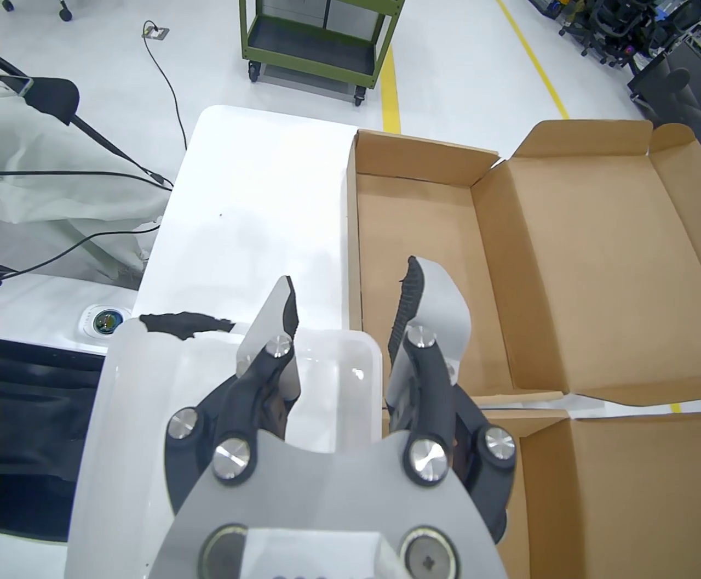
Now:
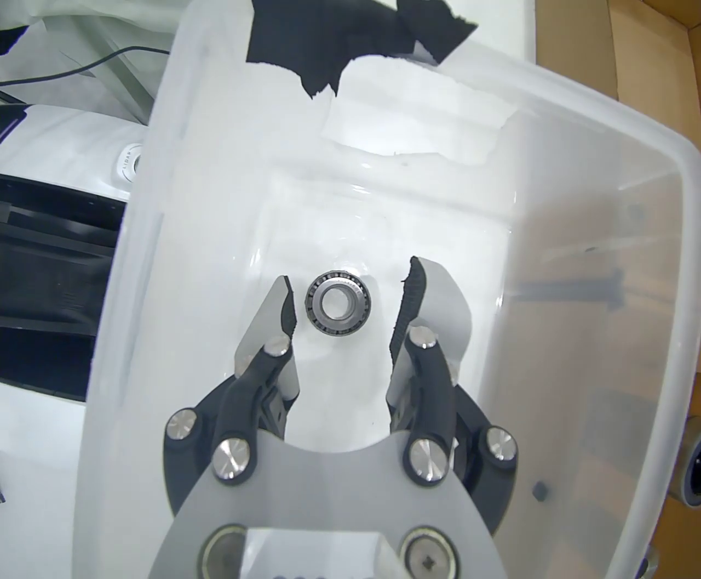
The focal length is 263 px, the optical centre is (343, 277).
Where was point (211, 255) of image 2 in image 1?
[141, 415]
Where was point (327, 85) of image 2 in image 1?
[191, 335]
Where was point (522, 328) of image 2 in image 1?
[348, 434]
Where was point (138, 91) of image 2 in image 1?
[101, 253]
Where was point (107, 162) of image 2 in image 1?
[71, 320]
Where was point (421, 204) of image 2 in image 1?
hidden
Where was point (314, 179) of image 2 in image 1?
[209, 354]
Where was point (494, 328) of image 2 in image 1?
[337, 435]
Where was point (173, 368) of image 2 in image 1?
[116, 497]
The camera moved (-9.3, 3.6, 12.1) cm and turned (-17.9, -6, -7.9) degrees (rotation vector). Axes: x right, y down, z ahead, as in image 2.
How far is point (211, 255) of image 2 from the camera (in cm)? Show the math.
Match in image 1: (141, 415)
Lens distortion: too large to triangulate
Depth ≈ 15.5 cm
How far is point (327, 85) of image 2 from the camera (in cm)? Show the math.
Match in image 1: (191, 335)
Lens distortion: small
Without the rotation = (191, 335) rotated by (17.9, 6, 7.9) degrees = (226, 233)
Disparity in y = 233 - 85 = 148 px
Pixels from centre = 233 - 277 = -44 px
Depth = (focal length · move down - pixels from centre · move ahead) / disparity = (263 · 3.6 - (-44) · 12.1) / 148 = (946.8 - (-532.4)) / 148 = 1479.2 / 148 = 10.0 cm
